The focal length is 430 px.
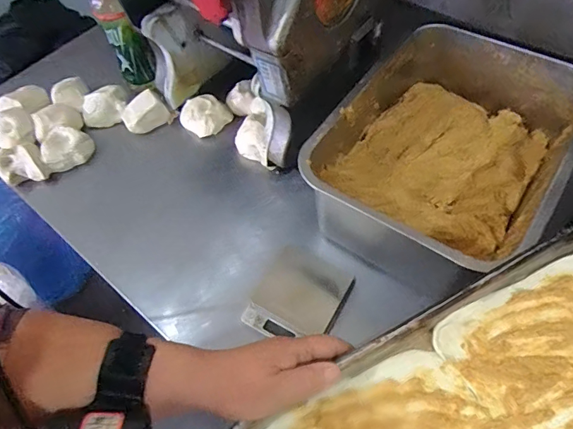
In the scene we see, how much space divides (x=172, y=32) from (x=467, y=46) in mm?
435

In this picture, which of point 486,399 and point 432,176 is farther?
point 432,176

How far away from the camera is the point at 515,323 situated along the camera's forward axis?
37.7 cm

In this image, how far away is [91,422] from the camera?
1.000ft

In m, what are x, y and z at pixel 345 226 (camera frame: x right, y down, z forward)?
(0.077, 0.016, 0.572)

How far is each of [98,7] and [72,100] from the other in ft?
0.520

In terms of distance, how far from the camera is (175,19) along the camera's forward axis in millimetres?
636

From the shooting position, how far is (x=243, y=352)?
0.344 m

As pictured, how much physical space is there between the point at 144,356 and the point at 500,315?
304 millimetres

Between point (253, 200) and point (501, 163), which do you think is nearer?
point (501, 163)

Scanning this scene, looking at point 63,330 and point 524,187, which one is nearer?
point 63,330

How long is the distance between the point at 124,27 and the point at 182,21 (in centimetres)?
9.7

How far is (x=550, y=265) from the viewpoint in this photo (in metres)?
0.410

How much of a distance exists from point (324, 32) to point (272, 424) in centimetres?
41.3

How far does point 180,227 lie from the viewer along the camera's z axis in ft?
2.388

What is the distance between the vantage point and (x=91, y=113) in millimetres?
734

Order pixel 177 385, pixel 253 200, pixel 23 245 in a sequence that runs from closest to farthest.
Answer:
pixel 177 385, pixel 253 200, pixel 23 245

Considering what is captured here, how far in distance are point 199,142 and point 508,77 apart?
1.592 ft

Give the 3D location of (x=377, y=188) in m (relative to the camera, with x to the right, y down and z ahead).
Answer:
(0.125, -0.035, 0.599)

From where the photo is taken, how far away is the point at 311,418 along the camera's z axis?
0.345 meters

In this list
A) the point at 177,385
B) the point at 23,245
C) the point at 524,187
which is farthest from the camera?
the point at 23,245

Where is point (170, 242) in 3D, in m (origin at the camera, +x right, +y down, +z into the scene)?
(-0.201, 0.048, 0.737)

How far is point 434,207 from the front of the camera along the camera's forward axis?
1.924 ft
